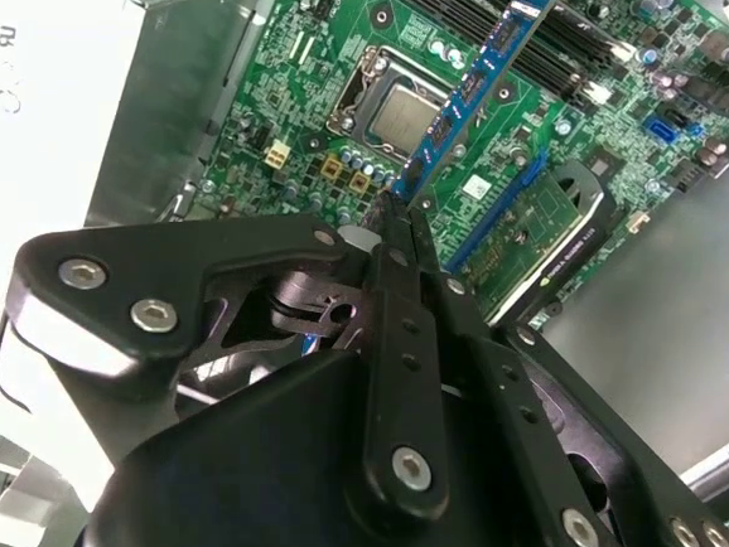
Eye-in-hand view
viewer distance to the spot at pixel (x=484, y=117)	269 millimeters.
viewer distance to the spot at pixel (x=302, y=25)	248 millimeters.
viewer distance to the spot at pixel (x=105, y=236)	82 millimeters.
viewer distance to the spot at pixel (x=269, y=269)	102 millimeters.
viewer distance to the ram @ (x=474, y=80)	175 millimeters.
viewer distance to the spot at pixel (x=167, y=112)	186 millimeters.
